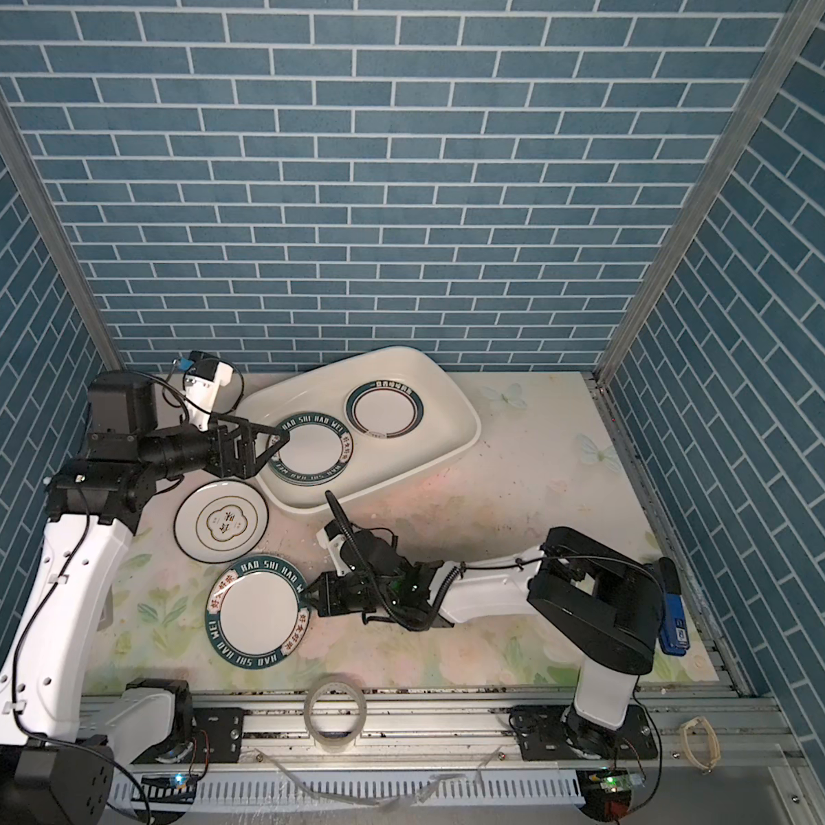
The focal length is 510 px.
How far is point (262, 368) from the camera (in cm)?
124.3
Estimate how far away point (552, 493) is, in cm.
103.4
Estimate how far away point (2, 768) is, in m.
0.414
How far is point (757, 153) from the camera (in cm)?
82.1
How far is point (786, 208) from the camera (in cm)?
76.1
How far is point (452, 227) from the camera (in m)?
0.975
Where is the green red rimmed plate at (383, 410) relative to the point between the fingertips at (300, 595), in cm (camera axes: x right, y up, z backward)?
16.3, 31.8, -31.0
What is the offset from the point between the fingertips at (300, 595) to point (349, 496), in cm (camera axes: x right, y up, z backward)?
8.3, 15.6, -6.4
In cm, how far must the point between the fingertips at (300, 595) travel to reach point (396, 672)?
19.6
